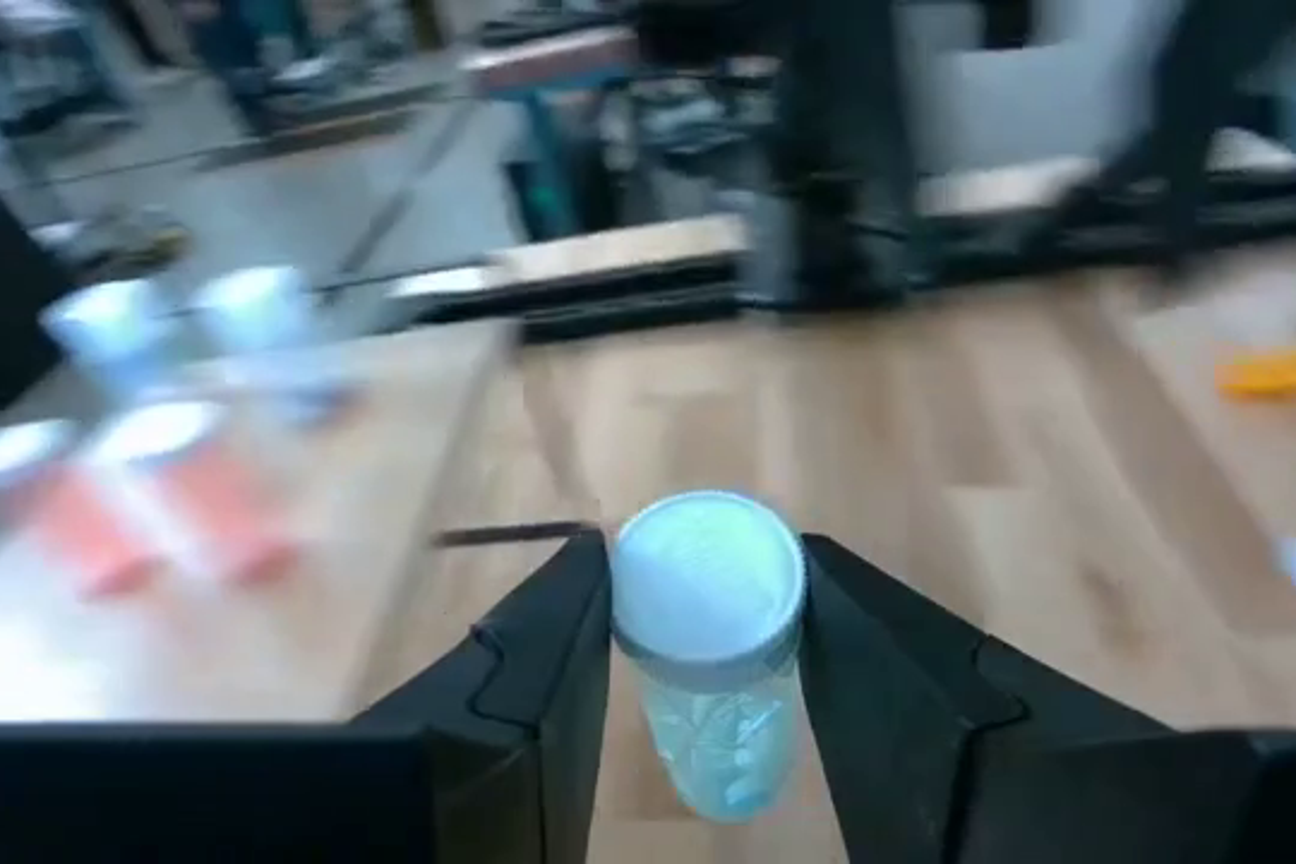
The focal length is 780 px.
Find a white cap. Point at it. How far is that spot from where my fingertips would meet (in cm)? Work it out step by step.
Where the fingertips would meet: at (715, 575), depth ≈ 11.0 cm
White cap: at (711, 579), depth ≈ 9.6 cm
Ahead = object depth - fingertip depth = 9.6 - 11.0 = -1.4 cm
Right of the fingertips ≈ -0.2 cm
Down from the fingertips ≈ -0.2 cm
Total distance = √(ahead² + right² + down²) = √((-1.4)² + (-0.2)² + (-0.2)²) = 1.4 cm
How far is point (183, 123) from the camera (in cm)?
509.1
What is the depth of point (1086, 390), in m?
0.46
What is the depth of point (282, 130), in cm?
489.6
